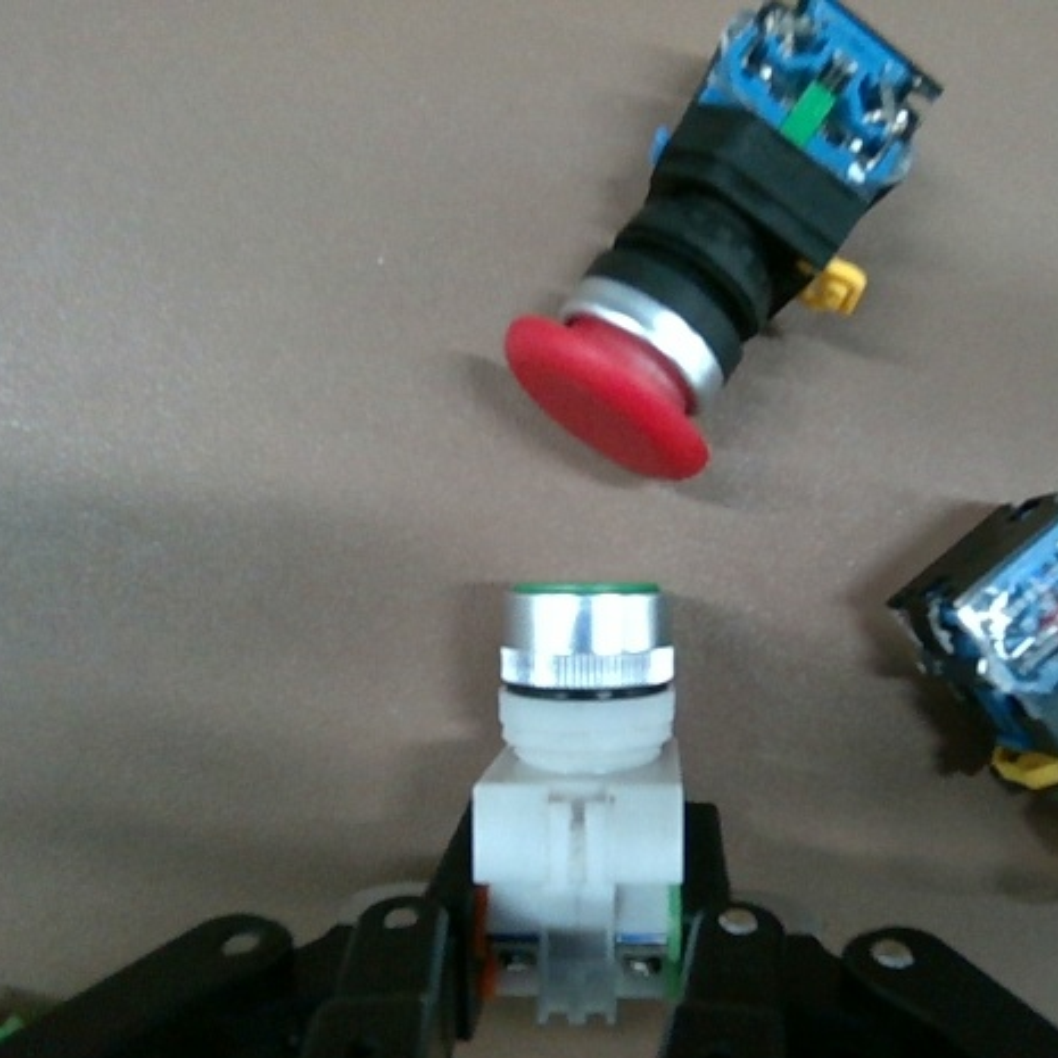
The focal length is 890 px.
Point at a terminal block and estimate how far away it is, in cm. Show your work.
Position in the image: (792, 135)
Edges: (651, 179), (830, 309)
Span in pixels = sqrt((830 - 651)^2 + (309 - 179)^2) = 221 px
Physical span ≈ 3.7 cm
Depth = focal length * physical span / span in pixels = 890 * 3.7 / 221 = 14.9 cm
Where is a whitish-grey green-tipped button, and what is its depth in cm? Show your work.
Position in the image: (576, 635)
Edges: (506, 637), (670, 637)
Span in pixels = 670 - 506 = 164 px
Physical span ≈ 2.5 cm
Depth = focal length * physical span / span in pixels = 890 * 2.5 / 164 = 13.6 cm
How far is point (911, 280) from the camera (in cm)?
17.2
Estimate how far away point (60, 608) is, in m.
0.148
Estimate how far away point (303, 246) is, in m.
0.155
